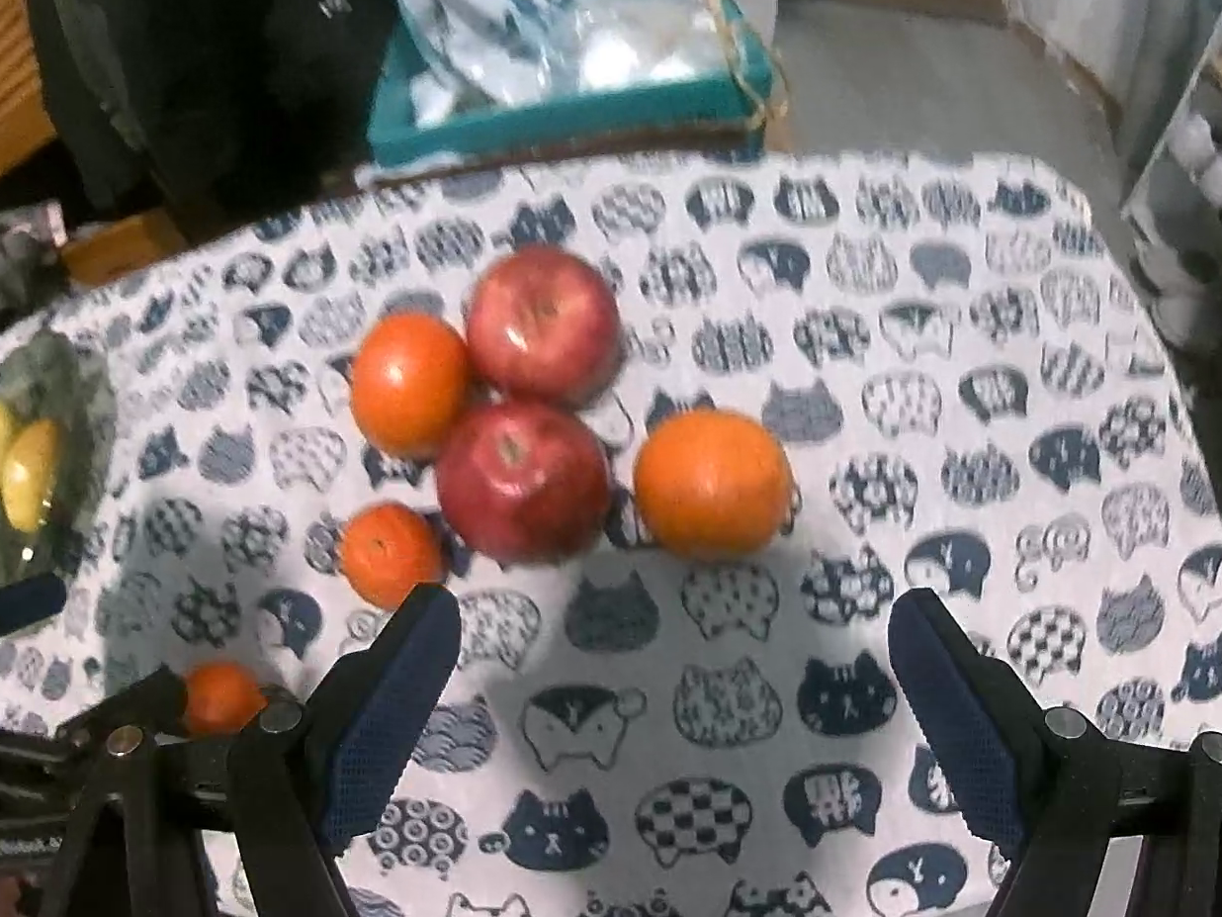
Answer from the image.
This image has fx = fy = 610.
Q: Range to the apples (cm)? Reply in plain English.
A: Depth: 21.8 cm.
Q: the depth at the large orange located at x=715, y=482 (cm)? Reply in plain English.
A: The camera is 22.4 cm from the large orange located at x=715, y=482.
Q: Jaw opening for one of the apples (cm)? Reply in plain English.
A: 6.9 cm wide.
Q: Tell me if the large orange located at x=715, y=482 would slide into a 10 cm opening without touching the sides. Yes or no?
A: Yes
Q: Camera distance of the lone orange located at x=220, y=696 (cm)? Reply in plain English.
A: It's roughly 17.9 cm from the lens.
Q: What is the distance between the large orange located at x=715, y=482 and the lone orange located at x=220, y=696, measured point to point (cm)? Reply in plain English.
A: The distance is about 22.2 cm.
